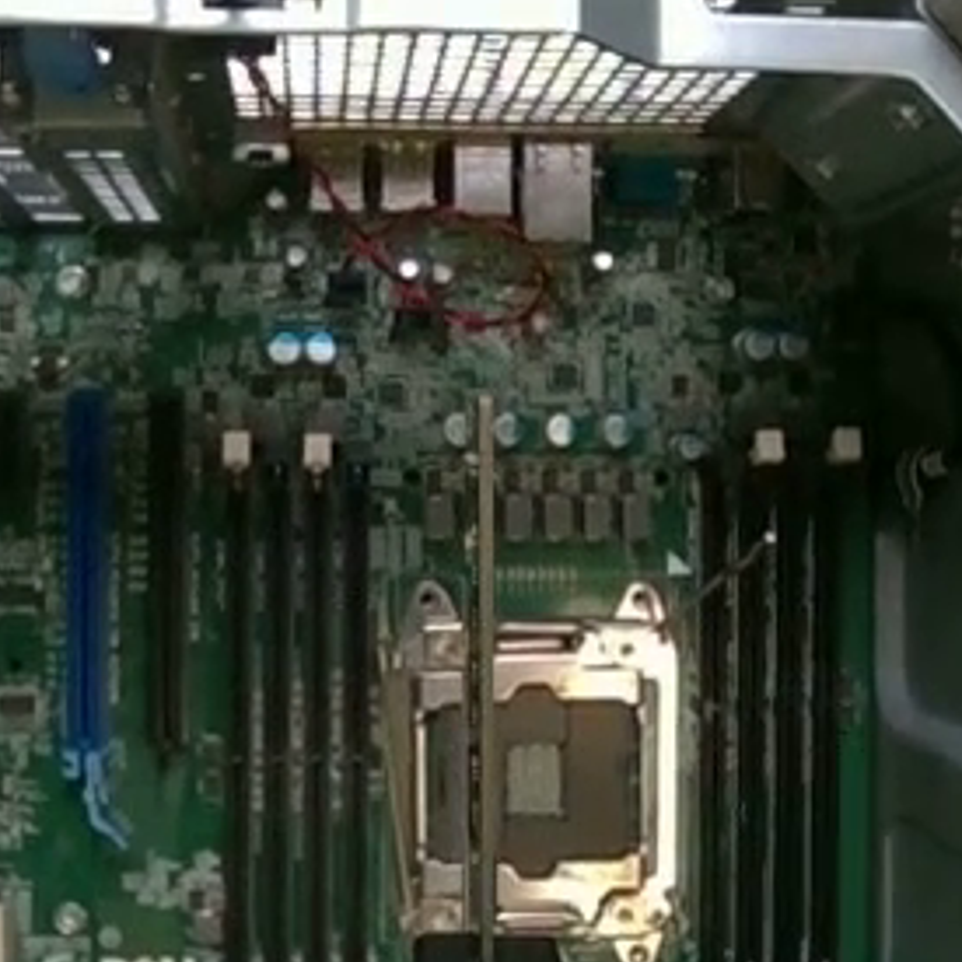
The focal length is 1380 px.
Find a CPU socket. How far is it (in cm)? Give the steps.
Location: (578, 732)
Edges: (400, 778), (676, 778)
Size in the image = 676 - 400 = 276 px
Actual size ≈ 7.4 cm
Depth = focal length * actual size / size in the image = 1380 * 7.4 / 276 = 37.0 cm
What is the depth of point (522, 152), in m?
0.340
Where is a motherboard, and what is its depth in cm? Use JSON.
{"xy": [82, 564], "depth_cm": 35.6}
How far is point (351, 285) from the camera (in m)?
0.352
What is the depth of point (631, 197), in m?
0.361
